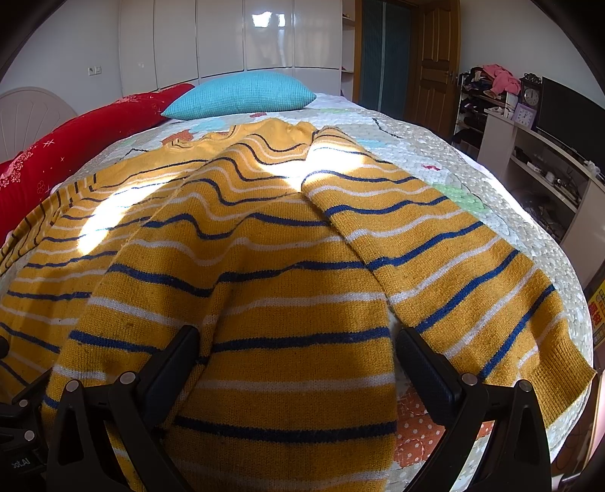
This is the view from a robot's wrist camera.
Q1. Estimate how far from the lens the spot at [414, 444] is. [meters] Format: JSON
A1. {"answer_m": 0.064}

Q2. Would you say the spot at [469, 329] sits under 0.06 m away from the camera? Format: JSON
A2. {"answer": false}

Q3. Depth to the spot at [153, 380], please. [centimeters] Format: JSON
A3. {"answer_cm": 5.8}

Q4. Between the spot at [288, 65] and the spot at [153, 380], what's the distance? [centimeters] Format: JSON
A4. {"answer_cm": 227.5}

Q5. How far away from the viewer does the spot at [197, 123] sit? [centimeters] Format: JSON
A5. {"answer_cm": 49.6}

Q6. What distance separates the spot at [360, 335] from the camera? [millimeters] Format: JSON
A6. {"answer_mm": 97}

